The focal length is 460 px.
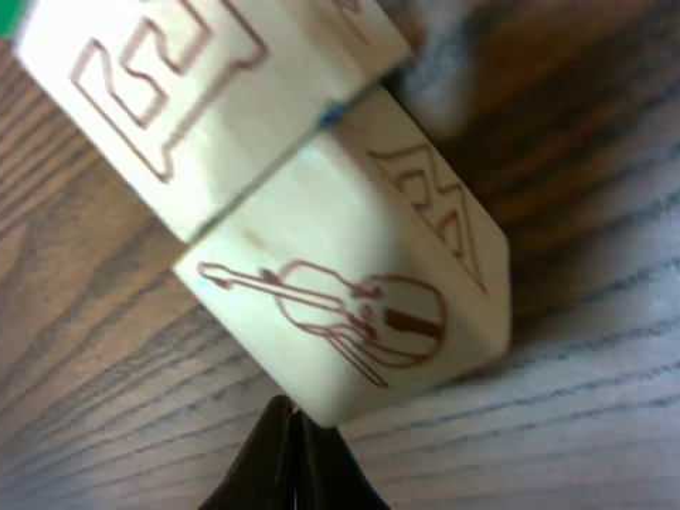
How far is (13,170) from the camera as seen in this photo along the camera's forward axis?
0.099 meters

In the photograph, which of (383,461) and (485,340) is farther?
(383,461)

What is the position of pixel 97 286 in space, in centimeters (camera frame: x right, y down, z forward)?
(-6.1, 0.8, 11.0)

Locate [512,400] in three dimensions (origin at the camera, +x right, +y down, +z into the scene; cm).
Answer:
(3.2, 2.8, 9.1)

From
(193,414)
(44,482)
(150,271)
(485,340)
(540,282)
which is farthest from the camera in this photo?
(44,482)

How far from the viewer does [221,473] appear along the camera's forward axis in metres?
0.132

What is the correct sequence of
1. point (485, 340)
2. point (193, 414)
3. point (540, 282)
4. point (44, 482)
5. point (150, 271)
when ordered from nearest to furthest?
1. point (485, 340)
2. point (540, 282)
3. point (150, 271)
4. point (193, 414)
5. point (44, 482)

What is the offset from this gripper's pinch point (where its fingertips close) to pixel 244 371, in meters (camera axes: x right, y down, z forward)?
(-0.013, -0.006, 0.014)

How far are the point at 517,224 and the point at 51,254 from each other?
0.106m

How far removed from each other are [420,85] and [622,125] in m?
0.027

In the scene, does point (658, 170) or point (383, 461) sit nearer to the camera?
point (658, 170)

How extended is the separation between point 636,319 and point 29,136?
120 mm

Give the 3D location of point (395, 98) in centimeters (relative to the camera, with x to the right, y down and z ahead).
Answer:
(0.8, -2.3, 7.0)

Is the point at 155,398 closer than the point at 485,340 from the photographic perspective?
No

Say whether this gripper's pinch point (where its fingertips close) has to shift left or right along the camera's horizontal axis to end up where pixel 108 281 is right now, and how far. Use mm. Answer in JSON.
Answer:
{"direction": "left", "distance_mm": 47}

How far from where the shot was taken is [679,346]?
0.077m

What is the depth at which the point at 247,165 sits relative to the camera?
48 mm

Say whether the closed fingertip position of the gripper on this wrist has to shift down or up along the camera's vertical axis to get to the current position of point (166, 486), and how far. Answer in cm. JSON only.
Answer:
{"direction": "down", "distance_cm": 4.2}

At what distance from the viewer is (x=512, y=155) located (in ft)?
0.228

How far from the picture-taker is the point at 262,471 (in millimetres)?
62

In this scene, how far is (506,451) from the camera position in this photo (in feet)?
0.317

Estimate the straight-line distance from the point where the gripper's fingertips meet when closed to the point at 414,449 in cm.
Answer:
2.9

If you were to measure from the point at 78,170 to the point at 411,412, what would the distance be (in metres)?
0.088

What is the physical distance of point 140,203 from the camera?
0.093m

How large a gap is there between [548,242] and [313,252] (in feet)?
0.137

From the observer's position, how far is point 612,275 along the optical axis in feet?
0.243

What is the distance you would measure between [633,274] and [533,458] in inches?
1.74
